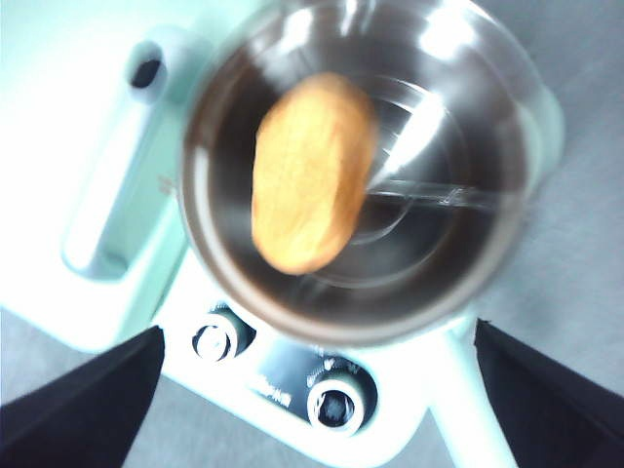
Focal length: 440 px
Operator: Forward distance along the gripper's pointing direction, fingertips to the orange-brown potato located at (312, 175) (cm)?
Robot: 9
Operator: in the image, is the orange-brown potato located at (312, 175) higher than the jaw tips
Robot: Yes
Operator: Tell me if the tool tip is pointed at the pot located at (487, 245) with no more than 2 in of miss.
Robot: No
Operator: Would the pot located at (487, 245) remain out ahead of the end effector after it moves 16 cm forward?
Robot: No
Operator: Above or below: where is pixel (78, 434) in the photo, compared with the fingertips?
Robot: Below
